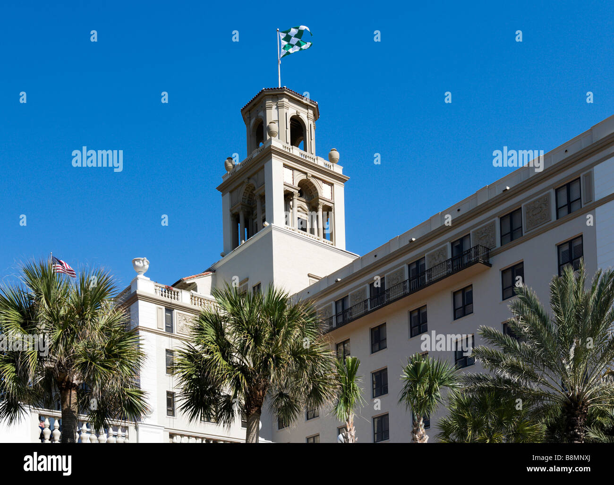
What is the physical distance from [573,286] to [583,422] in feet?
14.8

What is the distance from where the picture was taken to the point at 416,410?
2991 centimetres

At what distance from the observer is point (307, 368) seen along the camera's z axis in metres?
27.8

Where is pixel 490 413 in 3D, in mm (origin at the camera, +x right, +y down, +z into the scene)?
(5730, 5325, 27891)

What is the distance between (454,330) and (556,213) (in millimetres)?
8045

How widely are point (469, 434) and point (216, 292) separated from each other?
9329 millimetres

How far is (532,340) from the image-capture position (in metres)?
28.2

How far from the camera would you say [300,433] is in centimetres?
5366

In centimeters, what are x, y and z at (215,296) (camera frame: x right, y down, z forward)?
(-304, 181, 2980)

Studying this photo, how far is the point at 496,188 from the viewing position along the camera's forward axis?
45406 millimetres

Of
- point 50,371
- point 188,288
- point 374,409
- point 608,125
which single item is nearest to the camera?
point 50,371

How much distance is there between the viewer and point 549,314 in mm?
39312

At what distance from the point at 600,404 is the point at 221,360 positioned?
37.2 feet

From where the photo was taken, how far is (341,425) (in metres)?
50.0

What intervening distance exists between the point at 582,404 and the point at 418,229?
80.9 ft

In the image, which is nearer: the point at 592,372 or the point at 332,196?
the point at 592,372

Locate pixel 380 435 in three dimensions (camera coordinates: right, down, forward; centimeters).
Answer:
(394, 1036, 4803)

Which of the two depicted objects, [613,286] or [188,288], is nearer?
[613,286]

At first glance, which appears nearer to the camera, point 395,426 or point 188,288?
point 395,426

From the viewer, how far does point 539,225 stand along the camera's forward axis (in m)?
42.4

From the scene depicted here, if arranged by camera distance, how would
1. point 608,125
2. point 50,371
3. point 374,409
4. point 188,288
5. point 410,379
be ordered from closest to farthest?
point 50,371 → point 410,379 → point 608,125 → point 374,409 → point 188,288

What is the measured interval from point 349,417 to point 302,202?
43.7 m

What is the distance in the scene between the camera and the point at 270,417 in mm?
56906
